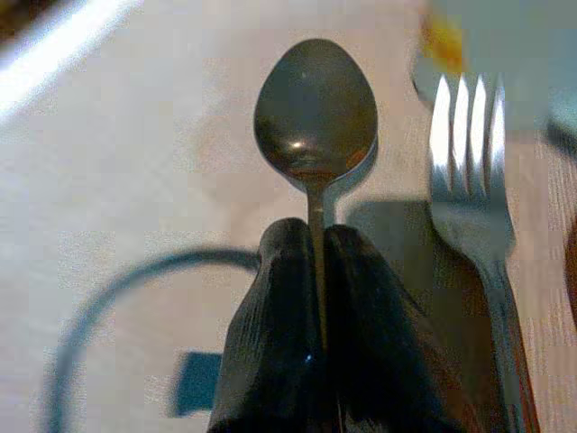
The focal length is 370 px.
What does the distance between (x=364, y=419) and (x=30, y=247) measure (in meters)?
0.142

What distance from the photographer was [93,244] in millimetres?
140

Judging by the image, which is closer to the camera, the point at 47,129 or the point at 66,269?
the point at 66,269

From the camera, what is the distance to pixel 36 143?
0.185m

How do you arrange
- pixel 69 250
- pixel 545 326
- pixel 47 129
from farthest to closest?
pixel 47 129 → pixel 69 250 → pixel 545 326

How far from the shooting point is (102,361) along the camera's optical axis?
111mm

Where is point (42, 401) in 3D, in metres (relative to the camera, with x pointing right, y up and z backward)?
(-0.072, -0.055, -0.106)

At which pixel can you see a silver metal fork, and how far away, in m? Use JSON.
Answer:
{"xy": [469, 179], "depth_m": 0.131}

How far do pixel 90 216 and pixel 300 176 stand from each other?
8.9 cm

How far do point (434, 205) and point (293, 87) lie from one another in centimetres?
6.7

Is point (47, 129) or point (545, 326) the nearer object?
point (545, 326)

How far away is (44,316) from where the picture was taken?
4.83 inches

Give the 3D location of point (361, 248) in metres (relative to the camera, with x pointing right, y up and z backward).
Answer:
(0.016, -0.008, -0.082)

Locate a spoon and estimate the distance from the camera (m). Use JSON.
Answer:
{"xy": [315, 114], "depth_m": 0.134}

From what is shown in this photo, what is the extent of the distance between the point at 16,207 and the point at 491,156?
194mm

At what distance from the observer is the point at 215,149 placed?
0.165 metres

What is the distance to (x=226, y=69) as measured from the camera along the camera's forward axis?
0.682 ft

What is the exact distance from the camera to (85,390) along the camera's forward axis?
107 millimetres

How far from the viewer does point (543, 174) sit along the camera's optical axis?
0.424 ft
